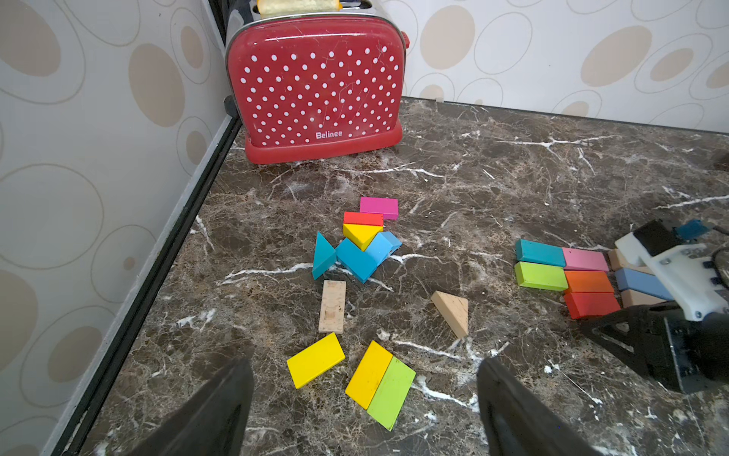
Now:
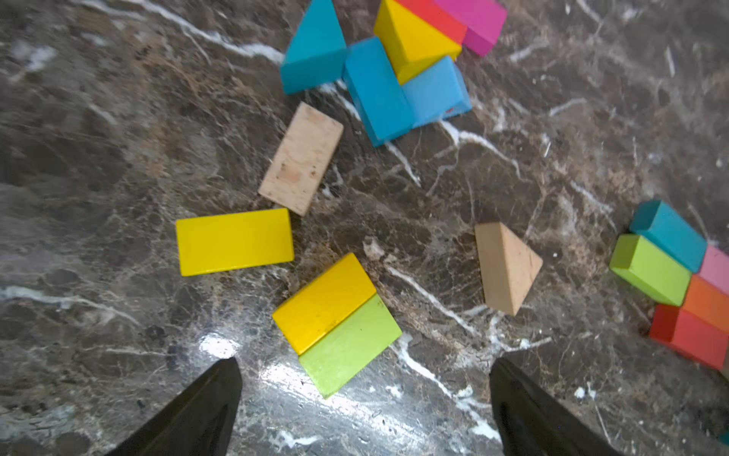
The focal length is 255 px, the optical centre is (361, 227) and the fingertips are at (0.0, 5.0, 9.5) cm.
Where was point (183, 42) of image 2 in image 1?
[265, 279]
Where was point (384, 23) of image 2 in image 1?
[347, 232]
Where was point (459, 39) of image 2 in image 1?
[381, 221]
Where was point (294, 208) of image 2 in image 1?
[337, 330]
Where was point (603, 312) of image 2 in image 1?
[531, 312]
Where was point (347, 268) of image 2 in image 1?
[373, 349]
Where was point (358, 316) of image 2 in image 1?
[389, 372]
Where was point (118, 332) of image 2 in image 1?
[269, 440]
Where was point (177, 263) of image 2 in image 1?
[290, 385]
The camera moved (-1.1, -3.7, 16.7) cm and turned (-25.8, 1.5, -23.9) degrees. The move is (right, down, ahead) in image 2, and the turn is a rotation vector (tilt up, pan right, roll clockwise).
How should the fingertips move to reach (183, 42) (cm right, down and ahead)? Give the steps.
Match in image 1: (265, 279)
Lens distortion: small
With the camera's turn undone = (265, 279) rotated by (25.8, -1.5, 23.9) degrees = (264, 117)
Disparity in x = 264 - 183 = 81 px
Pixels from centre = 264 - 361 = -97 px
Depth = (focal length * move right - pixels from centre * move ahead) / disparity = (255 * (-1.1) - (-97) * 16.7) / 81 = (-280.5 - (-1619.9)) / 81 = 1339.4 / 81 = 16.5 cm
Right of the camera ~ -11.6 cm
Down from the camera ~ -11.3 cm
Offset = (right, down, depth) - fingertips = (-11.6, -11.3, 16.5) - (0.0, 5.0, 9.5) = (-11.6, -16.3, 7.0) cm
Between the fingers? no
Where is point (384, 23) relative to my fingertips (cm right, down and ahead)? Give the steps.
Match in image 1: (347, 232)
Lens distortion: small, but non-square pixels can throw off triangulation
Estimated depth ~ 16.4 cm
Right of the camera ~ 1.5 cm
Down from the camera ~ -12.4 cm
Offset = (right, down, depth) - fingertips = (1.5, -12.4, 16.4) - (0.0, 5.0, 9.5) = (1.5, -17.4, 6.9) cm
Between the fingers? no
